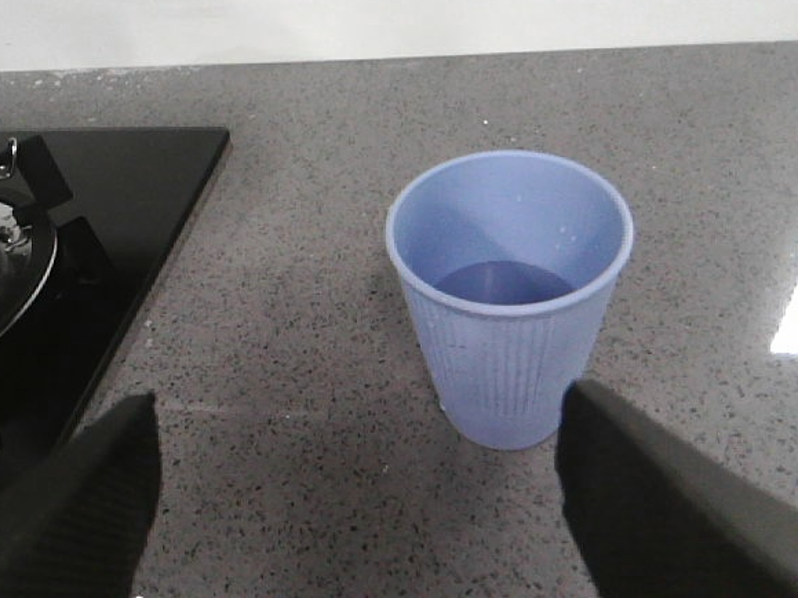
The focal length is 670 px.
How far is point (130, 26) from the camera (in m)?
0.56
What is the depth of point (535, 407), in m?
0.25
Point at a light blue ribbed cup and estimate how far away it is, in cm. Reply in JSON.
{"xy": [512, 208], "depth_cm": 26.9}
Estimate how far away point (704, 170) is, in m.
0.39
